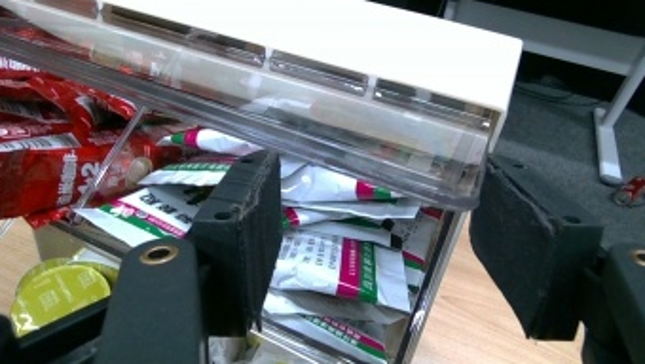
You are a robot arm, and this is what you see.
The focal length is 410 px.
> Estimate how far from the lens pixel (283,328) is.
14.2 cm from the camera.
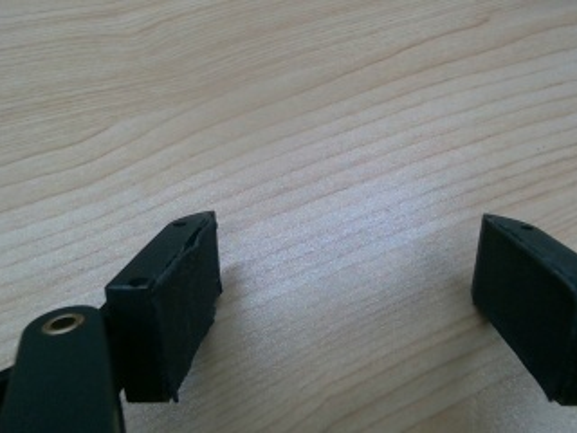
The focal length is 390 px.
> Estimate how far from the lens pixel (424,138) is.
13.1 cm from the camera.
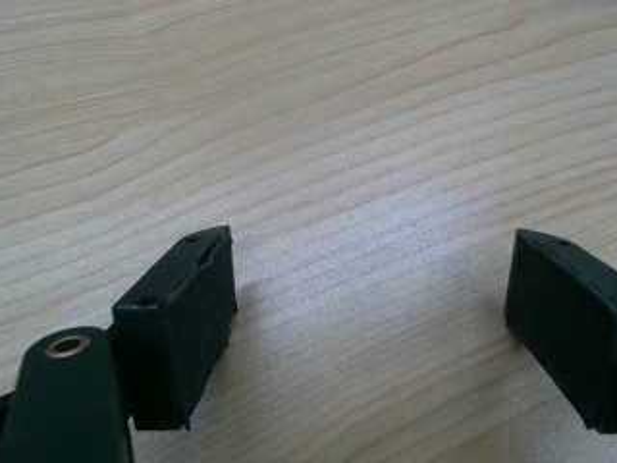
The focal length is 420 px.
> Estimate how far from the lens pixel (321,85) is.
14.7 cm from the camera.
